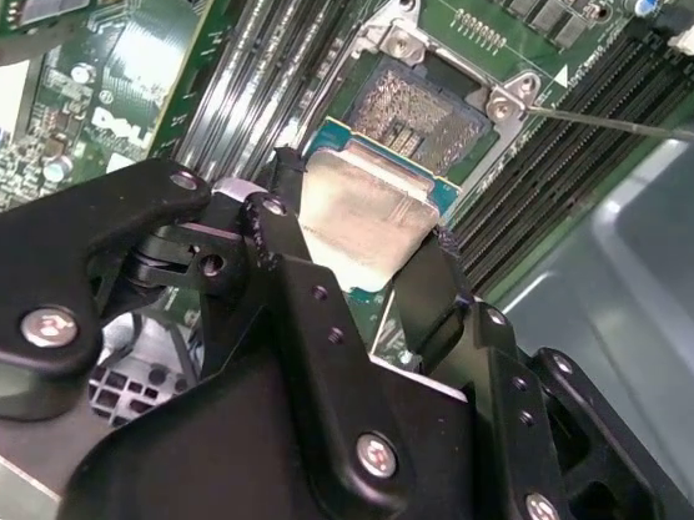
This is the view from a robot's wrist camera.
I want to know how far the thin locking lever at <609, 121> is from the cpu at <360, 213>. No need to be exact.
Approximately 12 cm
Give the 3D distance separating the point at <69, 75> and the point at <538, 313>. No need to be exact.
Approximately 22 cm
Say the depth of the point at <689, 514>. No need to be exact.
Approximately 9 cm
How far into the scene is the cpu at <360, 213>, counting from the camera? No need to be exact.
Approximately 15 cm
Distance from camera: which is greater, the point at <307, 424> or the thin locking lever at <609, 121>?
The thin locking lever at <609, 121>
